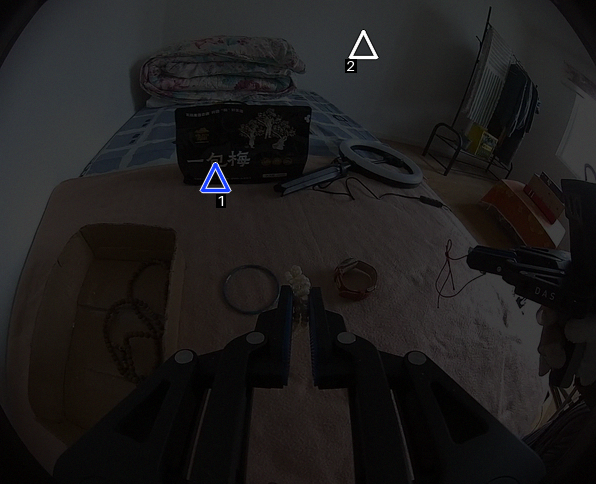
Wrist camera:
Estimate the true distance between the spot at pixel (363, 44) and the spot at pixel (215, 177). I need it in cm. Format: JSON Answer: {"estimate_cm": 156.6}
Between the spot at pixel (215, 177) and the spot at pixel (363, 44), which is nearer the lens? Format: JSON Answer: {"estimate": "spot at pixel (215, 177)"}
